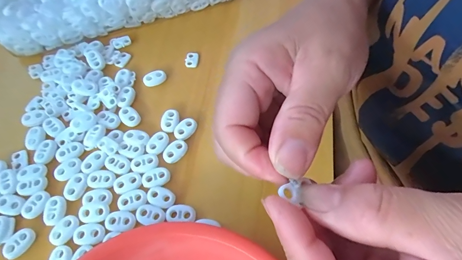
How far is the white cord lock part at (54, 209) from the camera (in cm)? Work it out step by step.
Endpoints: (54, 196), (54, 225)
Physical span ≈ 2.2 cm
Span in pixels = 225 - 196 = 29 px
Focal length ≈ 290 px
Depth = focal length · physical span / span in pixels = 290 · 2.2 / 29 = 22.0 cm
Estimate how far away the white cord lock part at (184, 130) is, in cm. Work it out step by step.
Endpoints: (194, 119), (176, 138)
Physical span ≈ 2.3 cm
Span in pixels = √((194 - 176)² + (138 - 119)²) = 26 px
Depth = focal length · physical span / span in pixels = 290 · 2.3 / 26 = 25.7 cm
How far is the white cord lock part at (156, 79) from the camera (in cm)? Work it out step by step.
Endpoints: (142, 82), (166, 75)
Physical span ≈ 2.4 cm
Span in pixels = √((166 - 142)² + (82 - 75)²) = 25 px
Depth = focal length · physical span / span in pixels = 290 · 2.4 / 25 = 27.8 cm
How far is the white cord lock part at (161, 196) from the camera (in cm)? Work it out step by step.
Endpoints: (146, 197), (175, 197)
Physical span ≈ 2.2 cm
Span in pixels = 175 - 146 = 29 px
Depth = focal length · physical span / span in pixels = 290 · 2.2 / 29 = 22.0 cm
